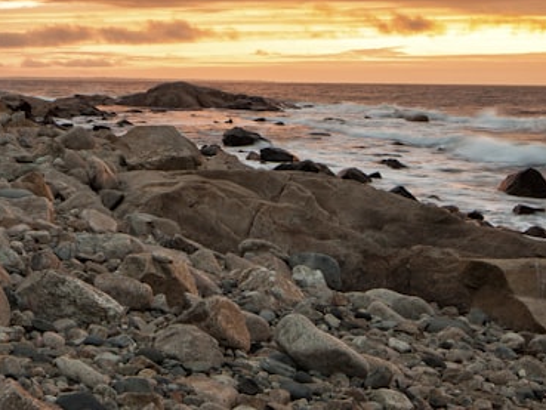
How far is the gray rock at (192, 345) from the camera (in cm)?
453.1
